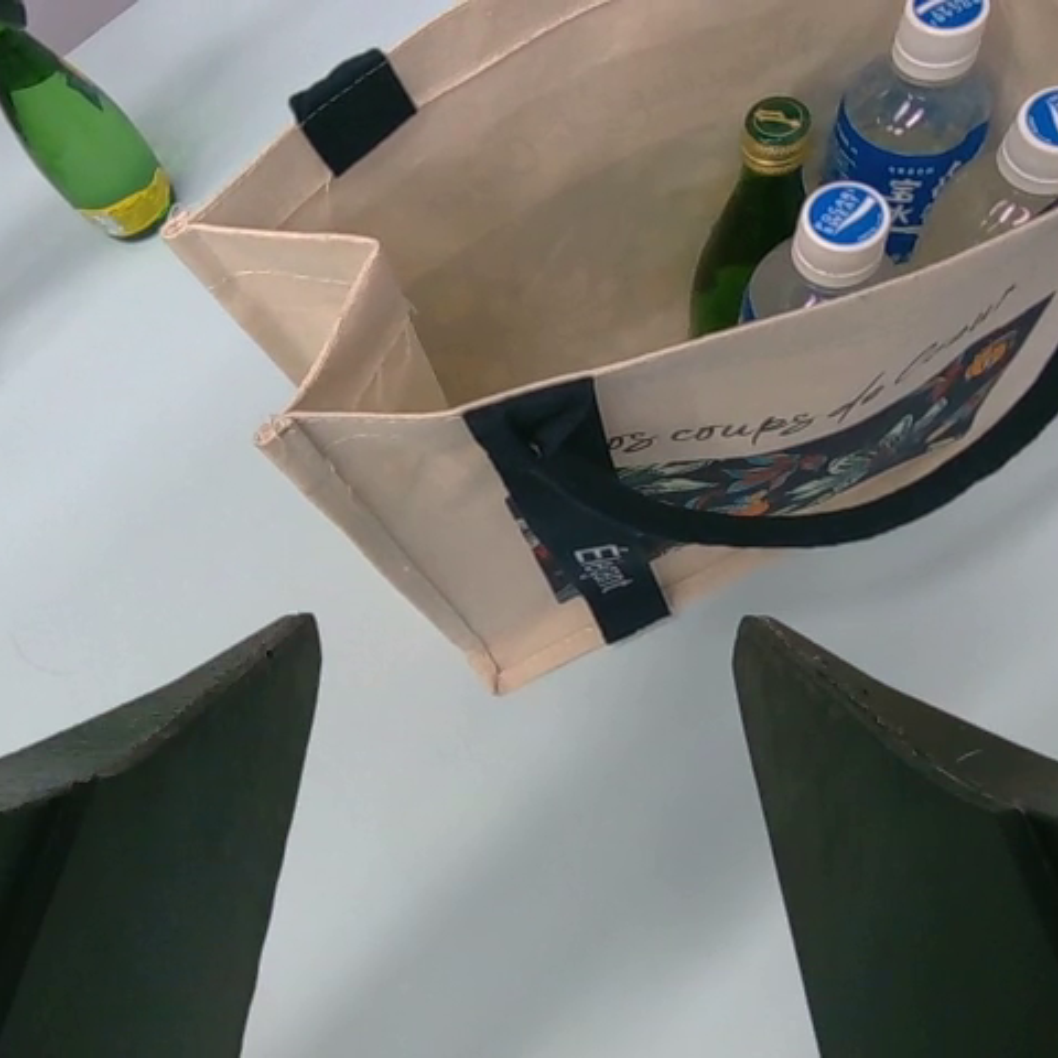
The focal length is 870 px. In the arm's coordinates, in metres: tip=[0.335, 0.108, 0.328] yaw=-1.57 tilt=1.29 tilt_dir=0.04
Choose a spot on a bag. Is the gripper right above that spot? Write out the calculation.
Bag: pixel (461, 254)
Where the gripper would land: (611, 801)
Gap right in the image ≈ -0.051 m
Gap up in the image ≈ 0.216 m
Image right, in the arm's axes = (cos(yaw), sin(yaw)) = (cos(-1.57), sin(-1.57)) = (0.001, -1.000)
Image up, in the arm's axes = (-sin(yaw), cos(yaw)) = (1.000, 0.001)
Move = gap right · image right + gap up · image up = -0.051 · (0.001, -1.000) + 0.216 · (1.000, 0.001) = (0.216, 0.051) m
New position = tip + move = (0.335, 0.108) + (0.216, 0.051) = (0.551, 0.159) m
Length of the move = √(0.216² + 0.051²) = 0.222 m
Lined up (within 0.02 m)? 0.222 ≥ 0.02, so no
